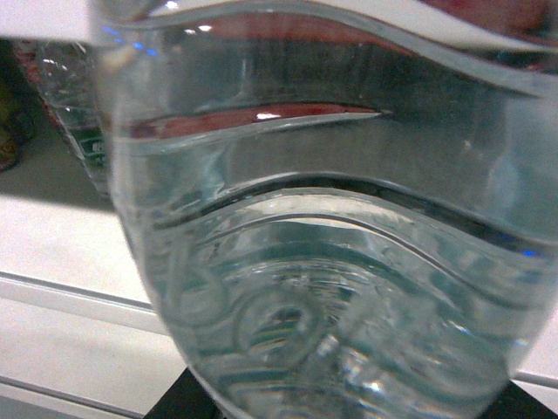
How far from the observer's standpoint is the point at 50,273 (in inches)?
14.64

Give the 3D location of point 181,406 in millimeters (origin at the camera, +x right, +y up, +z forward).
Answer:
(-18, -33, 61)

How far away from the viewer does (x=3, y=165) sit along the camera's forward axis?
49.6 centimetres

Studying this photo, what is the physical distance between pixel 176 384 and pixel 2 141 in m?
0.58

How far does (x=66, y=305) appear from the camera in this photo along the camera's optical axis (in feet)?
1.20

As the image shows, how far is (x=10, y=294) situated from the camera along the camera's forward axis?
376mm

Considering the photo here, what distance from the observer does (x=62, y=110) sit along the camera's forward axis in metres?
0.36

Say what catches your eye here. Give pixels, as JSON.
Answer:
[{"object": "clear ribbed plastic water bottle", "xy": [323, 263]}]

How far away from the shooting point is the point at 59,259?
1.263ft

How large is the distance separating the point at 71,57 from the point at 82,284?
225 millimetres

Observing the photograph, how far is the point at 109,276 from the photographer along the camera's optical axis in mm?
369

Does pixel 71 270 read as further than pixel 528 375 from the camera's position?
Yes

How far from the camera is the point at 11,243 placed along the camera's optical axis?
1.321ft

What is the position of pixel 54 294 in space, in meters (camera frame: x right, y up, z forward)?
(-0.242, -0.082, 0.362)

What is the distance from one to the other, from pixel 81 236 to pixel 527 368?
0.47 m
